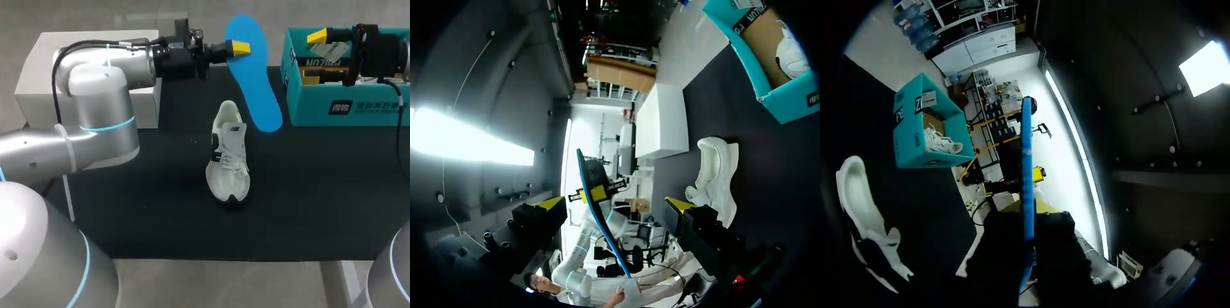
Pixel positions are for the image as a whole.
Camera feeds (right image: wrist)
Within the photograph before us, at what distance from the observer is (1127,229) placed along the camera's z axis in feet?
8.78

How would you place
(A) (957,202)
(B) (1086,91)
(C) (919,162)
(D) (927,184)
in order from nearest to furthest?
(C) (919,162), (D) (927,184), (A) (957,202), (B) (1086,91)

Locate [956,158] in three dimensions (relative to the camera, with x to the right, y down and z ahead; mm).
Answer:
(-287, 29, 489)

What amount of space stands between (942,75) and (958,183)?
2515 mm

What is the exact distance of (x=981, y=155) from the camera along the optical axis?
3.16 metres

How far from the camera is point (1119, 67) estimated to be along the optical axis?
71.19 inches

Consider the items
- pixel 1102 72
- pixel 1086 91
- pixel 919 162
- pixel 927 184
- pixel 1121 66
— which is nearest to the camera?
pixel 919 162

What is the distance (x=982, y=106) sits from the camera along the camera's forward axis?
2.80 metres

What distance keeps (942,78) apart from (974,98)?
1061 millimetres

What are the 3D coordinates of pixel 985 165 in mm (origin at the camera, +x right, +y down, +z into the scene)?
(-1022, 344, 3128)

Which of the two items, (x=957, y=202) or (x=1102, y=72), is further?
(x=1102, y=72)

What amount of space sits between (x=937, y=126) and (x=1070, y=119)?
2944 millimetres

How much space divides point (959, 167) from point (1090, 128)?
3.12 meters

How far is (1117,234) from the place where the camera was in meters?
2.93

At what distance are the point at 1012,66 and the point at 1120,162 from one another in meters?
3.82

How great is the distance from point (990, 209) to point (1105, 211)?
119.82 inches

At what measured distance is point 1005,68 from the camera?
3.20 m

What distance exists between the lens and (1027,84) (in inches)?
135.29

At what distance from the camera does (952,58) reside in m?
2.04

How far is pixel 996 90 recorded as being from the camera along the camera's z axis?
128.68 inches

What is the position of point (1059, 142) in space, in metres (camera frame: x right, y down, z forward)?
(0.769, -0.201, 3.278)

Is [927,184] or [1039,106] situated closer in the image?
[927,184]

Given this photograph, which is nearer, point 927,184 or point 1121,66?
point 927,184
